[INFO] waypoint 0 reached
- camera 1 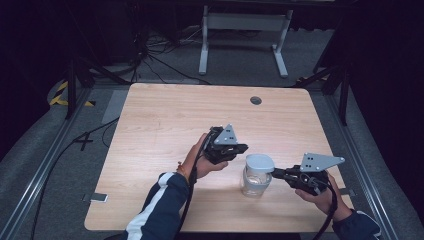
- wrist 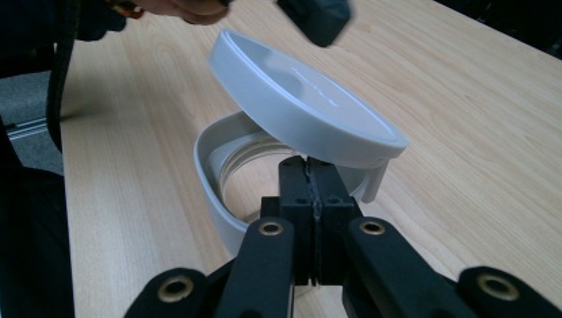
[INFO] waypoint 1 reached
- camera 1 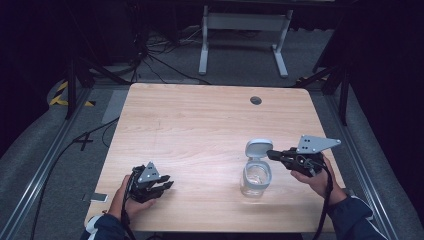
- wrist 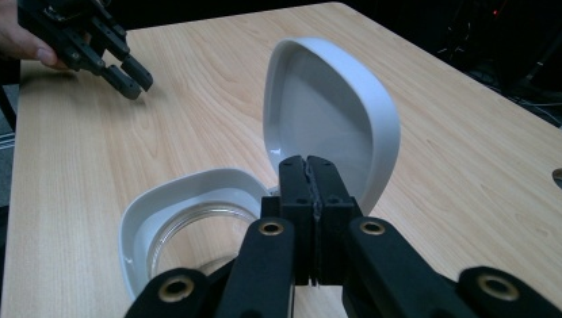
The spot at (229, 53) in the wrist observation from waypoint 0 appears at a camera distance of 99 millimeters.
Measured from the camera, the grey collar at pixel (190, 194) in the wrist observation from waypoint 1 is 172 millimeters away.
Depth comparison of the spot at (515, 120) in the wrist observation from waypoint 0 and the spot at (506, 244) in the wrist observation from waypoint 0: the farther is the spot at (515, 120) in the wrist observation from waypoint 0.
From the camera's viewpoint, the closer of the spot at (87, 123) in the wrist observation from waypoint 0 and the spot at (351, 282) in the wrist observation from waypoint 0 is the spot at (351, 282) in the wrist observation from waypoint 0.
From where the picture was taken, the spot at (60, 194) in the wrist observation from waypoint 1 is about 268 millimeters away.
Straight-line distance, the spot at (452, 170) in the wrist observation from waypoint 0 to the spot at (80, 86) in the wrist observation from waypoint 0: 412 millimeters.
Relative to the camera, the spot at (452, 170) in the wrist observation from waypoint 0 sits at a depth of 272 millimeters.
